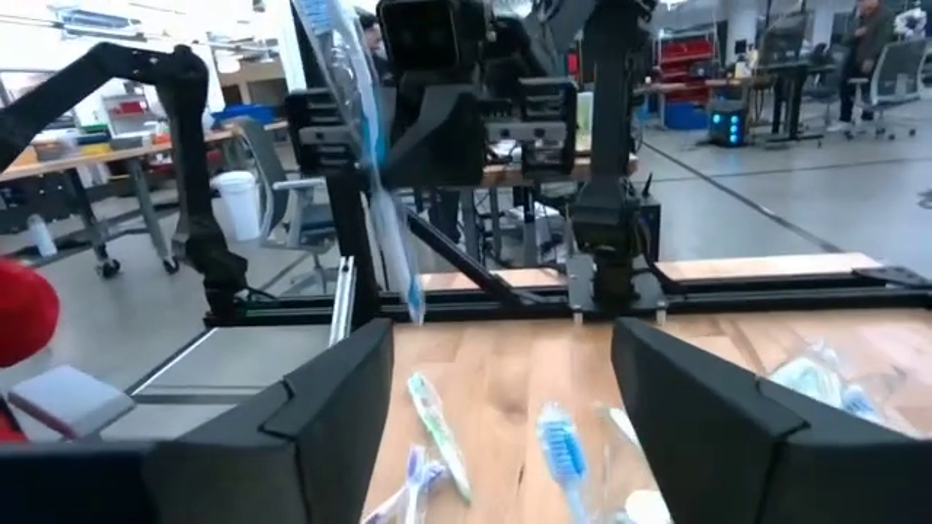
How far do the arm's fingertips sit from the crinkled plastic bag at x=354, y=86? No need to be exact.

16 centimeters.

